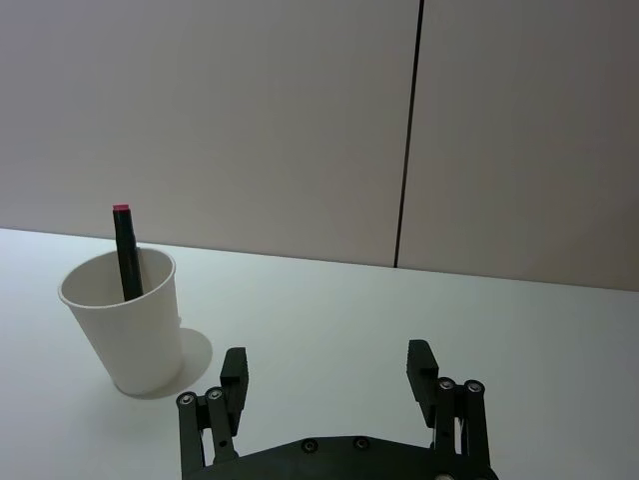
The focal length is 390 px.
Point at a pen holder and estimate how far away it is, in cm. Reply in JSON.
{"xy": [134, 334], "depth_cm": 31.1}
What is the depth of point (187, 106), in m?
0.480
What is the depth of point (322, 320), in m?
0.444
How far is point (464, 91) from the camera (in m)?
0.404
